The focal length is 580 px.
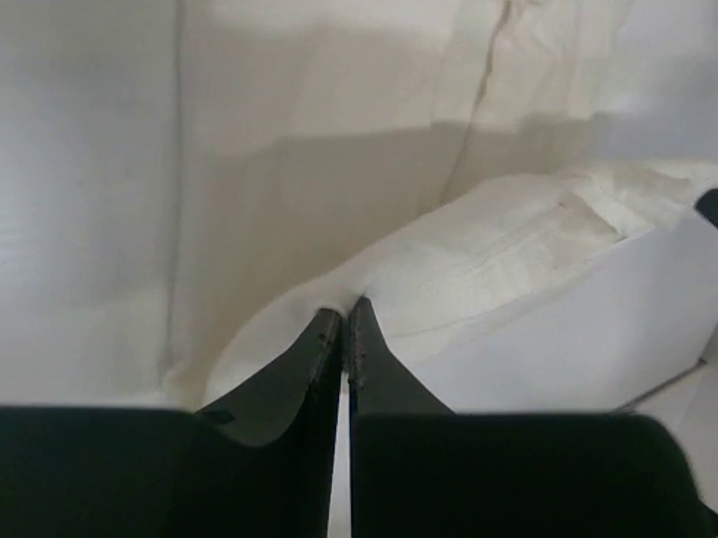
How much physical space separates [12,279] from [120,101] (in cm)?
7.1

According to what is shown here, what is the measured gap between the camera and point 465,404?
0.42 m

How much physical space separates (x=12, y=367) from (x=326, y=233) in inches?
5.19

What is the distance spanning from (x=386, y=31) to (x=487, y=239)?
3.65 inches

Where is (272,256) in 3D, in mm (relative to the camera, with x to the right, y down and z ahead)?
(-37, -5, 247)

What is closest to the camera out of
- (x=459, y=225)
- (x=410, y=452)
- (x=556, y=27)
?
(x=410, y=452)

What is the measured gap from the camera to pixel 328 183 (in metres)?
0.24

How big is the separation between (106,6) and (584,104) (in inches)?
10.28

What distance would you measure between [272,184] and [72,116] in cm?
7.6

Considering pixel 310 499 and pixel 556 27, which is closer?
pixel 310 499

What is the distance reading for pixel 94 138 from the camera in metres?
0.19

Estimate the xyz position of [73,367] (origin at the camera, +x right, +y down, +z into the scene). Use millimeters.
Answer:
(-110, 38, 225)

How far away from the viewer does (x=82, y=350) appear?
0.22 metres

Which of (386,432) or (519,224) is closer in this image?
(386,432)

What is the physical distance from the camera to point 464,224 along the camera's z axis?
0.714 ft

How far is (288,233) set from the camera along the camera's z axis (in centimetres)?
24.6

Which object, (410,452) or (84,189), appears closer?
(410,452)

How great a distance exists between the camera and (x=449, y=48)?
0.819 feet

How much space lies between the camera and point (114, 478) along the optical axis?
3.2 centimetres

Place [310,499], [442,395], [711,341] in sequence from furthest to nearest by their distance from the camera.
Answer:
1. [711,341]
2. [442,395]
3. [310,499]

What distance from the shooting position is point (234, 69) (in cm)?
20.0

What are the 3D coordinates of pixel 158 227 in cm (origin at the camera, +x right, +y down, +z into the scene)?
(-7.5, -1.6, 21.6)

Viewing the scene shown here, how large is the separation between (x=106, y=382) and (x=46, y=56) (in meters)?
0.13
